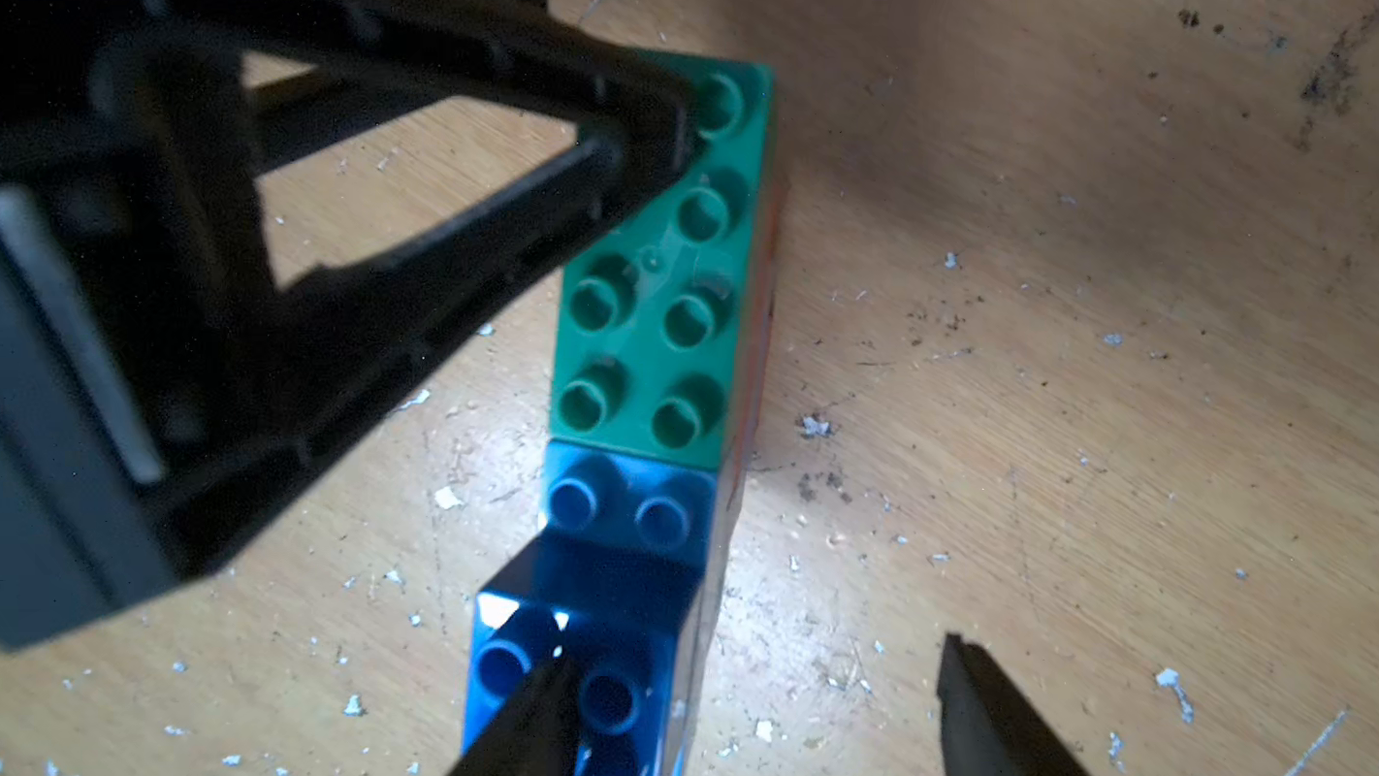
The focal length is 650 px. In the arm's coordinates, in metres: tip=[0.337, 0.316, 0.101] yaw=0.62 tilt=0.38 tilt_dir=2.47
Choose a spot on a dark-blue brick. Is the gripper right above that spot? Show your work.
Dark-blue brick: at (627, 594)
Where the gripper would land: (777, 472)
Offset right in the picture ~ -0.019 m
Offset up in the picture ~ 0.010 m (measured in the arm's xy plane; from this camera angle, the point appears below the landing spot)
Picture right, in the arm's axes = (cos(yaw), sin(yaw)) = (cos(0.62), sin(0.62)) = (0.814, 0.581)
Picture up, in the arm's axes = (-sin(yaw), cos(yaw)) = (-0.581, 0.814)
Move = offset right * picture right + offset up * picture up = -0.019 * (0.814, 0.581) + 0.010 * (-0.581, 0.814) = (-0.021, -0.003) m
Target = tip + move = (0.337, 0.316) + (-0.021, -0.003) = (0.316, 0.313) m
Distance to move = sqrt((-0.021)**2 + (-0.003)**2) = 0.021 m
Lined up (within 0.02 m)? 0.021 >= 0.02, so no
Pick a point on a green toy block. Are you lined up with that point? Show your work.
Green toy block: at (657, 341)
Where the gripper would land: (777, 472)
Offset right in the picture ~ -0.017 m
Offset up in the picture ~ 0.044 m
Picture right, in the arm's axes = (cos(yaw), sin(yaw)) = (cos(0.62), sin(0.62)) = (0.814, 0.581)
Picture up, in the arm's axes = (-sin(yaw), cos(yaw)) = (-0.581, 0.814)
Move = offset right * picture right + offset up * picture up = -0.017 * (0.814, 0.581) + 0.044 * (-0.581, 0.814) = (-0.039, 0.026) m
Target = tip + move = (0.337, 0.316) + (-0.039, 0.026) = (0.298, 0.342) m
Distance to move = sqrt((-0.039)**2 + 0.026**2) = 0.047 m
Lined up (within 0.02 m)? 0.047 >= 0.02, so no
